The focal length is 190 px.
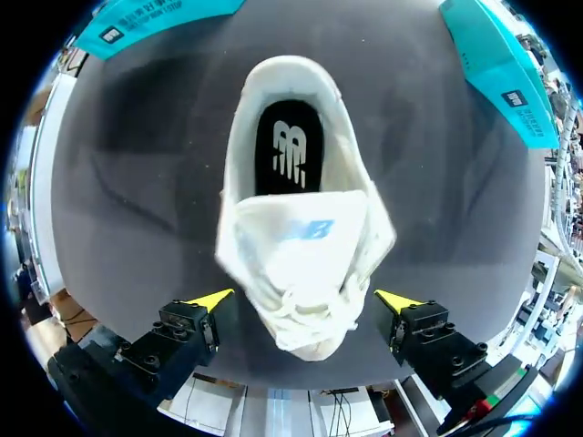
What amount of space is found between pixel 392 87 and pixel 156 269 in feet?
1.316

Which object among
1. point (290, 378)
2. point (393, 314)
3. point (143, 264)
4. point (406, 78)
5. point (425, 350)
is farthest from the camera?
point (290, 378)

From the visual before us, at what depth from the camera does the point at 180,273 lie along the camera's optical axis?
20.8 centimetres

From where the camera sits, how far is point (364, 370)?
0.887 feet

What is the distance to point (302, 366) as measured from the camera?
254 millimetres

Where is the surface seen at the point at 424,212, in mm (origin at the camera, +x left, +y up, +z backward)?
(-158, 15, -217)

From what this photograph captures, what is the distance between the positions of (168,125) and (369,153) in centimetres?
24.8

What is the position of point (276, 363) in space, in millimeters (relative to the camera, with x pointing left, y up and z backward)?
(46, -227, -249)

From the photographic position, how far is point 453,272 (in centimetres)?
24.3

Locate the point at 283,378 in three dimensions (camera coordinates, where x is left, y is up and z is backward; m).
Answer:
(0.037, -0.275, -0.258)

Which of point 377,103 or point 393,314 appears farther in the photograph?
point 377,103

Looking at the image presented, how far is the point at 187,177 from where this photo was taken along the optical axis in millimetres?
187

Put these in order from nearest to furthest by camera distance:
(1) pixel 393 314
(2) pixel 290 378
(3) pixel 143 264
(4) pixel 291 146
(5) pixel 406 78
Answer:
(1) pixel 393 314 < (4) pixel 291 146 < (5) pixel 406 78 < (3) pixel 143 264 < (2) pixel 290 378

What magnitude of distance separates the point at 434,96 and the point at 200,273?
0.408 meters

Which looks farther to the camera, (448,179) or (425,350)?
(448,179)

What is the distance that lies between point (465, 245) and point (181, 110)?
46.1 centimetres

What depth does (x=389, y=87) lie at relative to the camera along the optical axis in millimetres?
182

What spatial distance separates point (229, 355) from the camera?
0.240 metres

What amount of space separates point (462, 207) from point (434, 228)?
0.227ft

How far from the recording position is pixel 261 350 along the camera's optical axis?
24.0 centimetres

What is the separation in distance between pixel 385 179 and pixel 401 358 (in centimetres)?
18.8

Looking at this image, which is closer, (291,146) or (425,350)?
(425,350)

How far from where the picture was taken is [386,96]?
0.605ft
